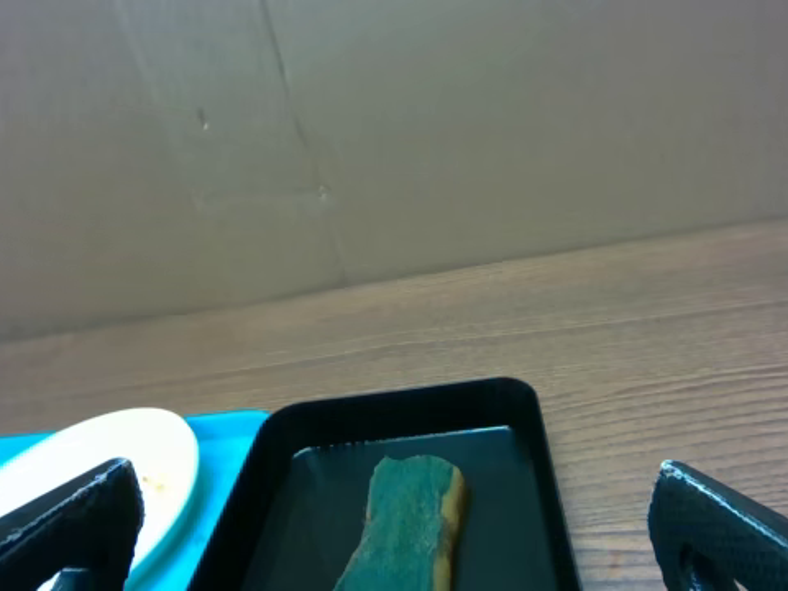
the tray @ (286,536) alignment move from the tool axis: Left by 0.066 m, then down by 0.197 m.
required lateral move for the white plate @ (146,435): Left.
the tray @ (286,536) offset from fingertips along pointing direction: 0.160 m.
the white plate approach depth from the jaw tips: 0.255 m.
